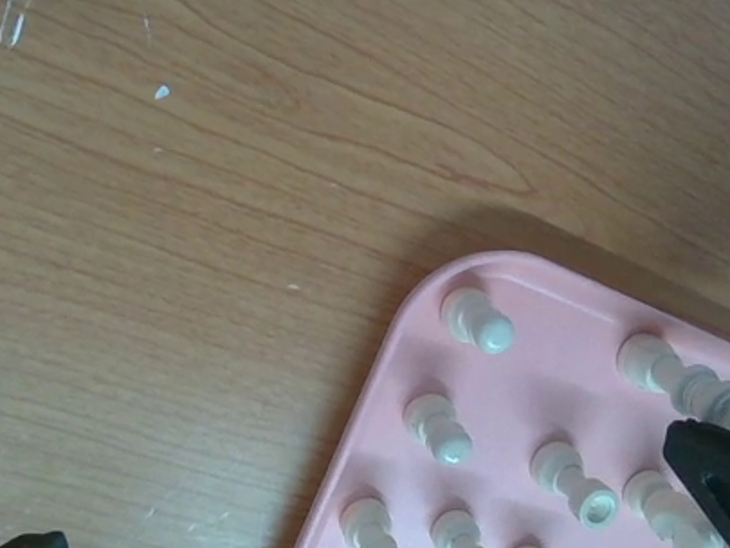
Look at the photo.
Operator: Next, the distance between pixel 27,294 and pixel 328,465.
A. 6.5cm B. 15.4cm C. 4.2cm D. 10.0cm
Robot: D
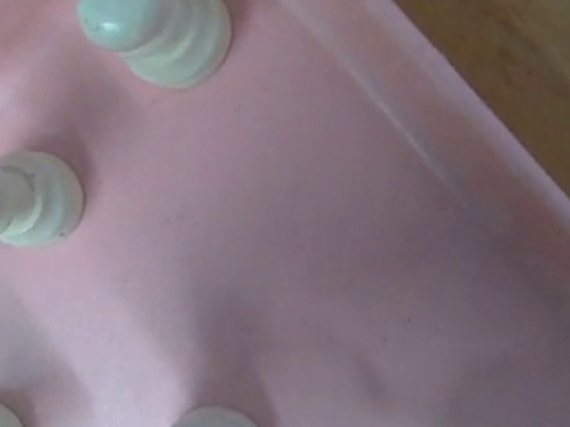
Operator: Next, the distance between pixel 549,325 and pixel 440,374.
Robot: 1.6cm
